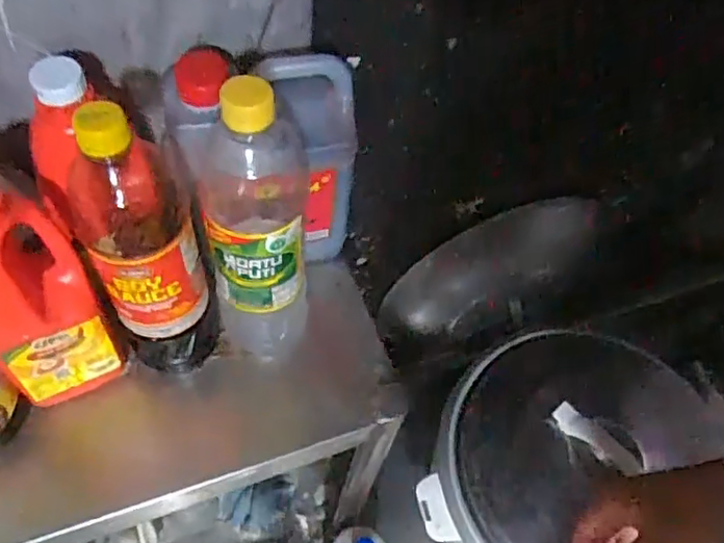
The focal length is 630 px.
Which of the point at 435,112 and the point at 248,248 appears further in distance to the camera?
the point at 435,112

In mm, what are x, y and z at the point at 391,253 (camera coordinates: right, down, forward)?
(43, -27, 922)

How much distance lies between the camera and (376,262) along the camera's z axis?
91.8 centimetres

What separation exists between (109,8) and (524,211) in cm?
64.8

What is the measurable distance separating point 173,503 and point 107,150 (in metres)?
0.31

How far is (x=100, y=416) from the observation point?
1.822 feet

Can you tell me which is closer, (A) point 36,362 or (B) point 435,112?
(A) point 36,362

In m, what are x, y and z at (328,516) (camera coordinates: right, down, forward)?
(-0.060, 0.434, 1.113)

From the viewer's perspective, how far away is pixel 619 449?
0.91 m

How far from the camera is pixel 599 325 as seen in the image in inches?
44.78

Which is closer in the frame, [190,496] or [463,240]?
[190,496]

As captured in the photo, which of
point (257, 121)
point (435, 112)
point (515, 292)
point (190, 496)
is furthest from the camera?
point (515, 292)

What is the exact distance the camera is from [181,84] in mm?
449

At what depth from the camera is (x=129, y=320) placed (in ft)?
1.59

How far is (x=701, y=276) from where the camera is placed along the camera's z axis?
1.39 meters

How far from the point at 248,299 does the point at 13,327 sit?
17.1 cm

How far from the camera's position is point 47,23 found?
0.43 m

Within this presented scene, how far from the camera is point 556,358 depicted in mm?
1056

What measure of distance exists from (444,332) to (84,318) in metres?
0.73

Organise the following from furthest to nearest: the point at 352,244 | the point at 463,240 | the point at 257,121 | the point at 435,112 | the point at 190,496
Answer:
1. the point at 463,240
2. the point at 352,244
3. the point at 435,112
4. the point at 190,496
5. the point at 257,121

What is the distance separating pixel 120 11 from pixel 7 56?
0.09 m

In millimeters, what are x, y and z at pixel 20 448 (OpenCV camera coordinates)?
(-292, 152, 525)

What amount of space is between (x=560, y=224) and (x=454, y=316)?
0.767ft
